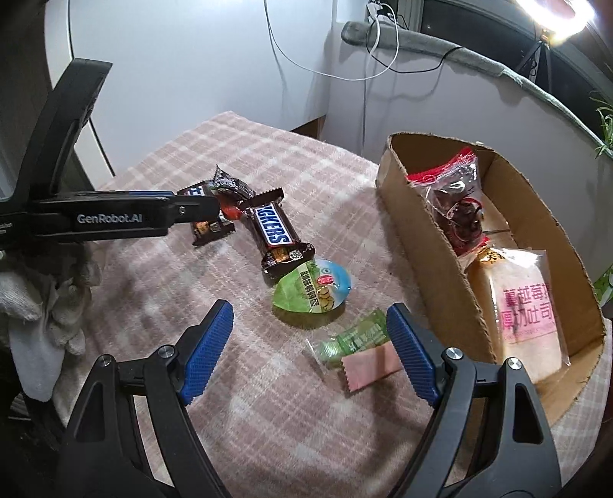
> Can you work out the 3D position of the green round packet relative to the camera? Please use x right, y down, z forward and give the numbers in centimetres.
0.6, 2.7, 14.6
